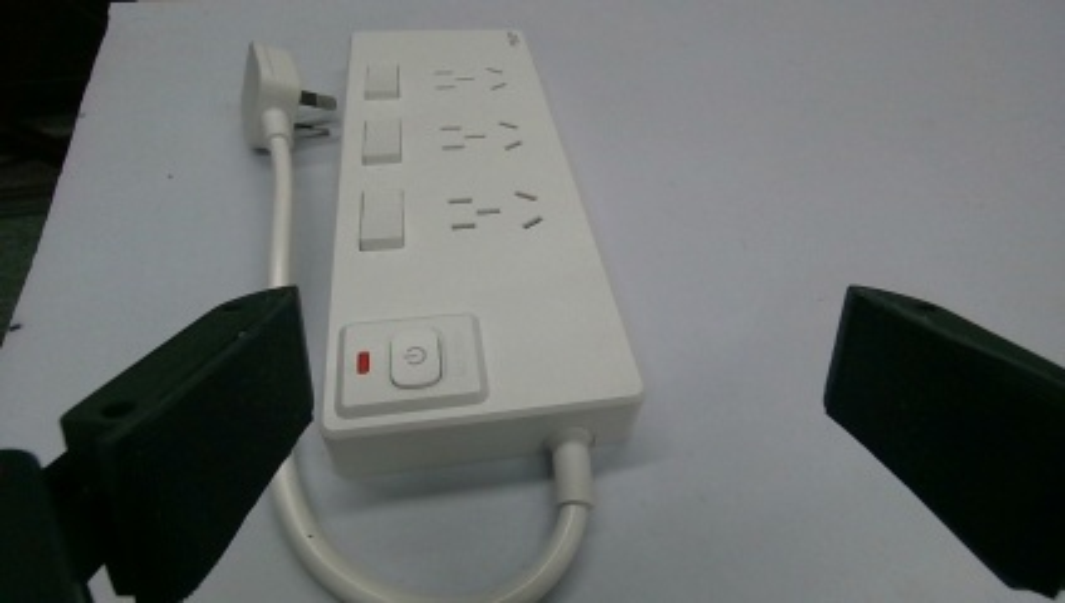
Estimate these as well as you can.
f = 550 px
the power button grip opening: 13mm
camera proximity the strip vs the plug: The strip
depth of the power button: 143mm
